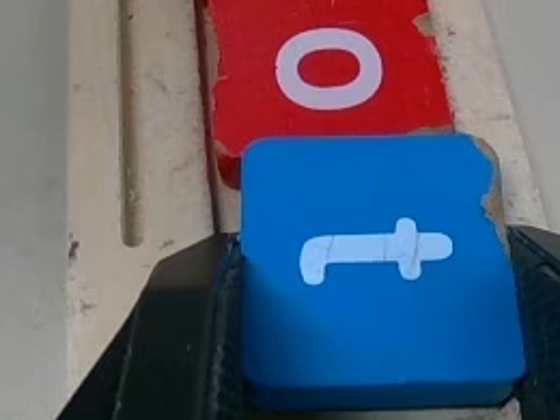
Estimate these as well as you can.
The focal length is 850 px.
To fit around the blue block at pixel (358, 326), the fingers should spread 2.8 centimeters.
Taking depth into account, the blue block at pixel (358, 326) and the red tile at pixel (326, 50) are 3.9 centimeters apart.
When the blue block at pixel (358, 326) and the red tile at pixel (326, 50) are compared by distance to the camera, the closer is the blue block.
